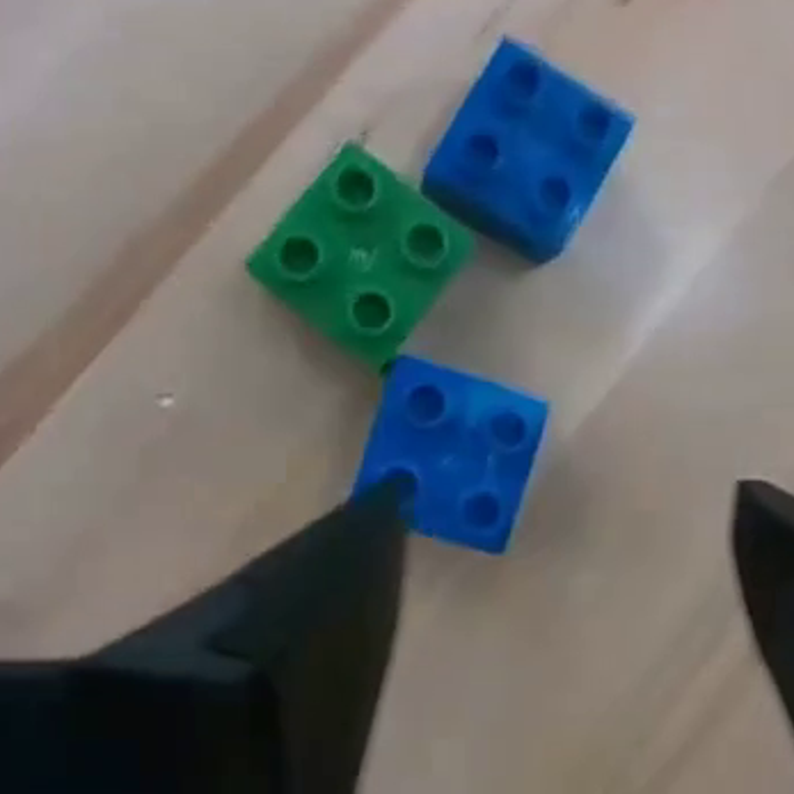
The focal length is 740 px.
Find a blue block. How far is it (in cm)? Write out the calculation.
Position in the image: (534, 140)
Edge pixels: (457, 111), (596, 196)
Apparent size = sqrt((596 - 457)**2 + (196 - 111)**2) = 163 px
True size ~ 3.1 cm
Depth = focal length * true size / apparent size = 740 * 3.1 / 163 = 14.1 cm
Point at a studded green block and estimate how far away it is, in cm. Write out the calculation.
Position in the image: (364, 248)
Edge pixels: (309, 322), (415, 189)
Apparent size = sqrt((415 - 309)**2 + (322 - 189)**2) = 170 px
True size ~ 3.1 cm
Depth = focal length * true size / apparent size = 740 * 3.1 / 170 = 13.5 cm
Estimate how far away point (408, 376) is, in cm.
13.1
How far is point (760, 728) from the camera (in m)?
0.176
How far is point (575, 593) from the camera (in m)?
0.169
